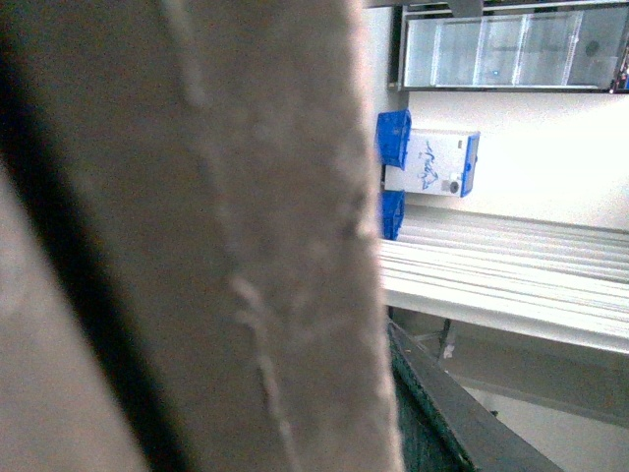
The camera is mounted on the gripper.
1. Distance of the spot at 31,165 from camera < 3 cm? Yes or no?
No
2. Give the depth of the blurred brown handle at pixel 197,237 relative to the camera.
About 6.2 cm
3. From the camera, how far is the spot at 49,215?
About 6.1 cm
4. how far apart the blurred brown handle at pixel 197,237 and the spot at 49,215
About 2.3 cm
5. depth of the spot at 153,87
About 5.6 cm
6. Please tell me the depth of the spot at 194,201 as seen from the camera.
About 6.0 cm
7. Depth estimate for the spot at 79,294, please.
About 6.4 cm
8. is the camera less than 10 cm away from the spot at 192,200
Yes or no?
Yes
